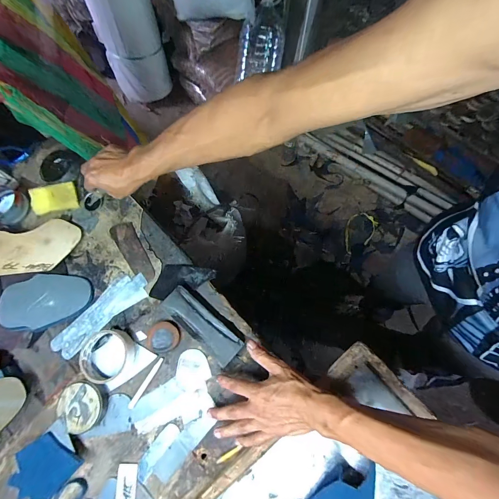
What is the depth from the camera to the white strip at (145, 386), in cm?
46.5
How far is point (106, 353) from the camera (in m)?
0.460
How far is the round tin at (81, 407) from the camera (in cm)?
45.5
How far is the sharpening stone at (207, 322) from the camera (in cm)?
47.5
